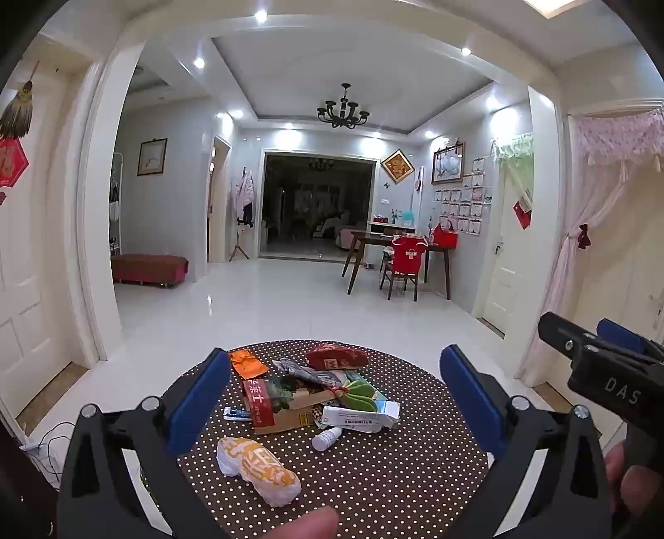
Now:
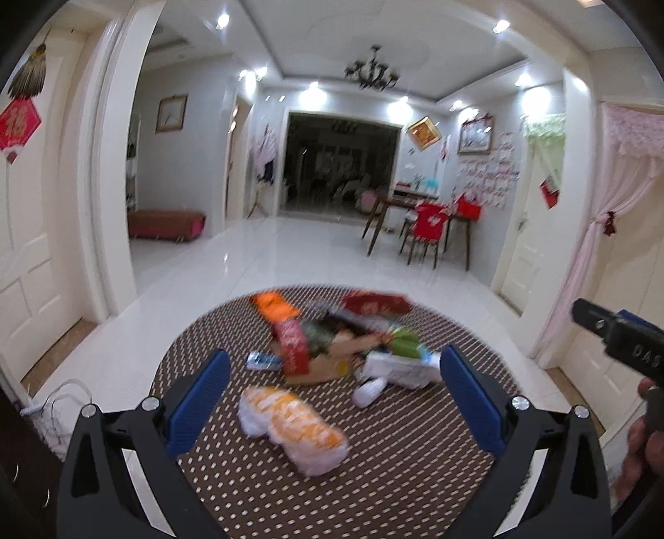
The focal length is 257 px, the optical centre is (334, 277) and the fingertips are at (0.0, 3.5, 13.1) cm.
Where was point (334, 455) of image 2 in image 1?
[290, 491]
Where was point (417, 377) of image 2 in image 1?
[370, 424]
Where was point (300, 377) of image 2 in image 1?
[266, 427]
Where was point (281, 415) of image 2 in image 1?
[248, 459]
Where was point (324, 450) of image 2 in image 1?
[280, 487]
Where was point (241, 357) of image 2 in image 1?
[219, 409]
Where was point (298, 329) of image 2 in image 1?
[263, 387]
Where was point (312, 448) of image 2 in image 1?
[271, 485]
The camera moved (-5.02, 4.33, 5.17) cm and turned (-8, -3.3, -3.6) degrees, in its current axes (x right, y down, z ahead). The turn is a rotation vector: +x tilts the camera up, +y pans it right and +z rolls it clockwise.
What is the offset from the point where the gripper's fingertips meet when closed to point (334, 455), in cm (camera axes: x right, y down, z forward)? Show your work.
Match in image 1: (290, 491)
Lens distortion: too large to triangulate
Estimated depth ≈ 19.1 cm
Right of the camera ≈ 0.0 cm
Down from the camera ≈ 16.0 cm
From the fingertips = (right, down, depth) − fingertips = (0.0, 16.0, 19.1) − (0.0, 3.5, 13.1) = (0.0, 12.5, 6.0) cm
If I closed now, would that point be between the fingertips? no
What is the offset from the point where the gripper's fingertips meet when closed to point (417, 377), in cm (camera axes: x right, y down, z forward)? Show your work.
Match in image 1: (370, 424)
Lens distortion: too large to triangulate
Estimated depth ≈ 32.3 cm
Right of the camera ≈ 11.4 cm
Down from the camera ≈ 13.9 cm
From the fingertips = (right, down, depth) − fingertips = (11.4, 13.9, 32.3) − (0.0, 3.5, 13.1) = (11.4, 10.4, 19.2) cm
If I closed now, would that point be between the fingertips? no
